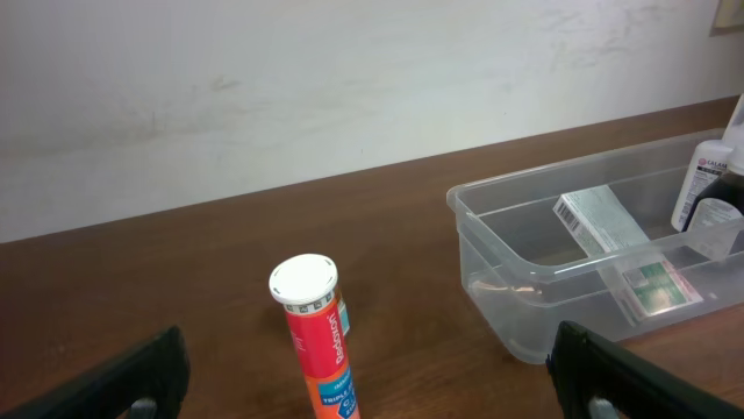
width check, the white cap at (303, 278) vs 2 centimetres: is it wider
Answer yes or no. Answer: yes
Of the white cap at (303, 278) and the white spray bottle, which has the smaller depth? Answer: the white cap
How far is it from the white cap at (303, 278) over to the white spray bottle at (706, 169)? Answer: 39.4 centimetres
